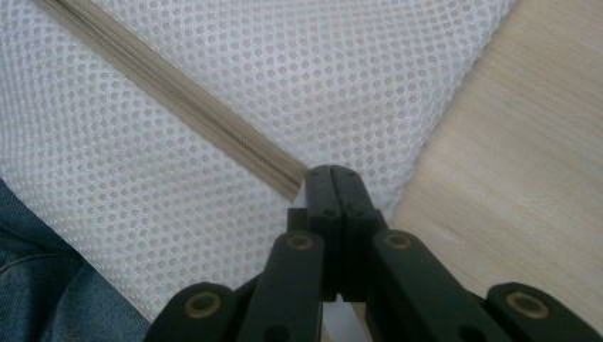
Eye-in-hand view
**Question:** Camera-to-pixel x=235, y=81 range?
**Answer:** 107 millimetres.

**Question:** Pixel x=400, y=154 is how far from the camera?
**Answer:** 101 millimetres.

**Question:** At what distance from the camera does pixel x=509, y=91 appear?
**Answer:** 116 millimetres.

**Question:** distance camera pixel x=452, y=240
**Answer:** 115 millimetres.

